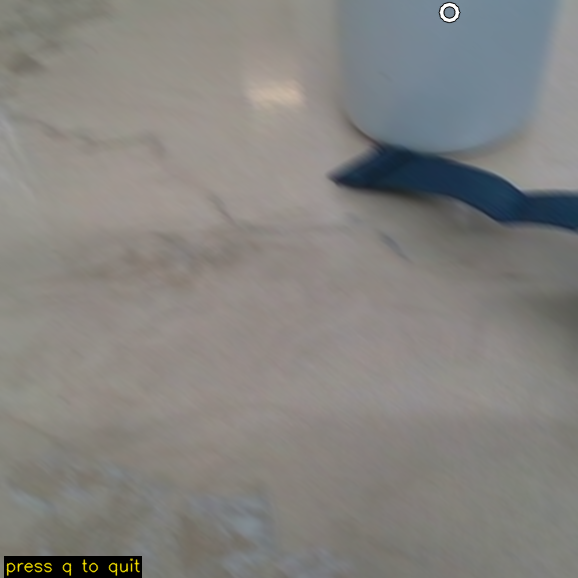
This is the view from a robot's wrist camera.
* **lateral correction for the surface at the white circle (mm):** 44 right
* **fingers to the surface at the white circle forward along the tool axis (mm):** 160
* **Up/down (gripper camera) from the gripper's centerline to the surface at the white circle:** up
